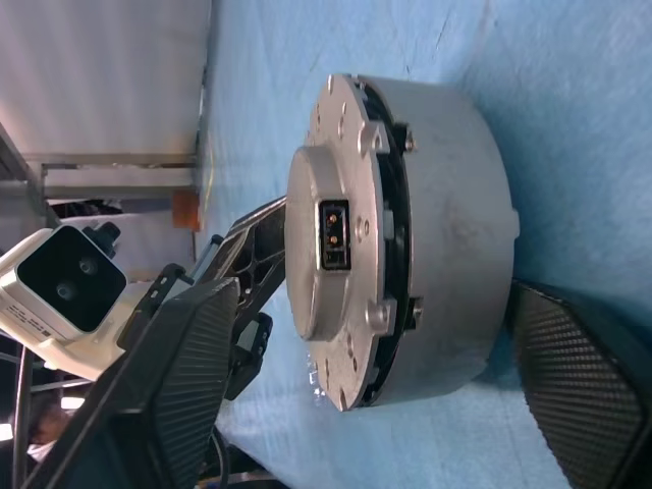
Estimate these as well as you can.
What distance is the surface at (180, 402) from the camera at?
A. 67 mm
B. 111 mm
A.
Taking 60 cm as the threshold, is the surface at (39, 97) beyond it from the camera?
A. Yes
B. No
A.
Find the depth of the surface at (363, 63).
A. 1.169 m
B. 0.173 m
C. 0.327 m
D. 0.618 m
B.
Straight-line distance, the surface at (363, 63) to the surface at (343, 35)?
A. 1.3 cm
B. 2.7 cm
B.
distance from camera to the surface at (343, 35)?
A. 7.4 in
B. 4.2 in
A.
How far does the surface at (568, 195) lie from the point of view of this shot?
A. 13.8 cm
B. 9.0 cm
B.
